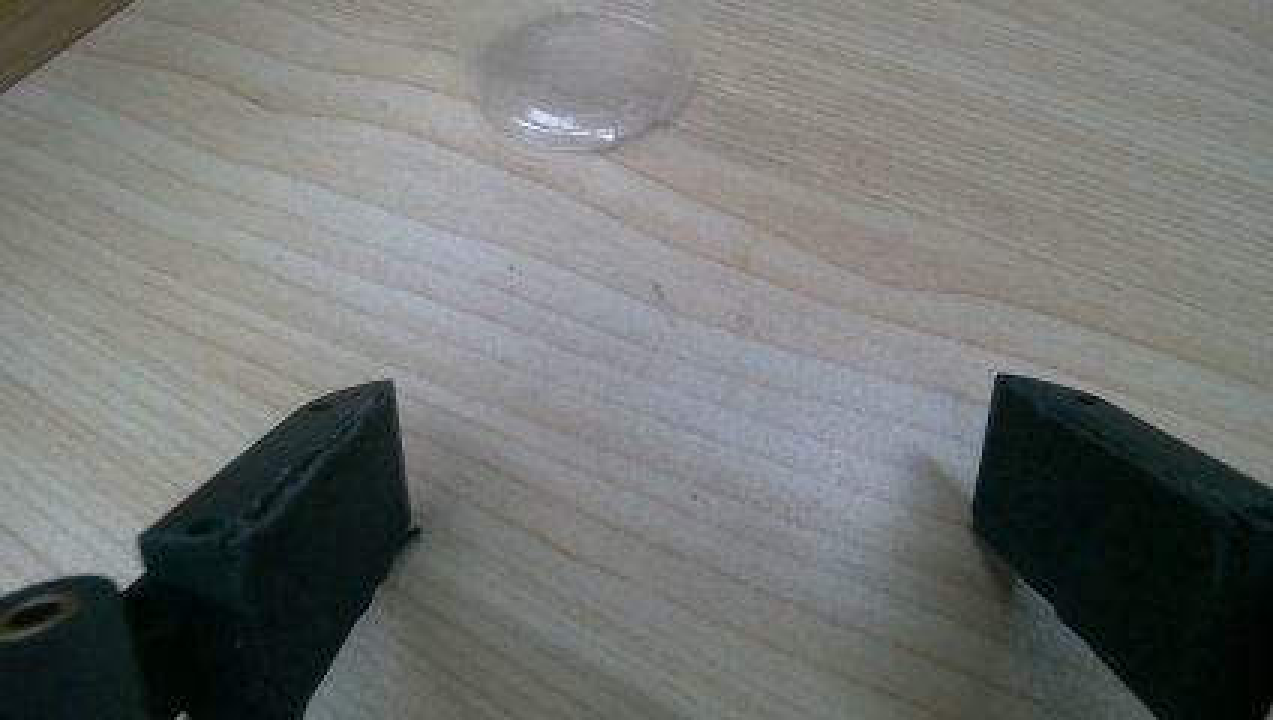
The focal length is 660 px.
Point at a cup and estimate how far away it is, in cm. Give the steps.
Location: (580, 64)
Opposite edges: (469, 75), (692, 75)
Size in pixels = 692 - 469 = 223 px
Physical size ≈ 5.0 cm
Depth = focal length × physical size / size in pixels = 660 × 5.0 / 223 = 14.8 cm
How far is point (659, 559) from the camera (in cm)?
9.7
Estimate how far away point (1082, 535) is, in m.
0.069
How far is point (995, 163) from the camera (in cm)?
13.4
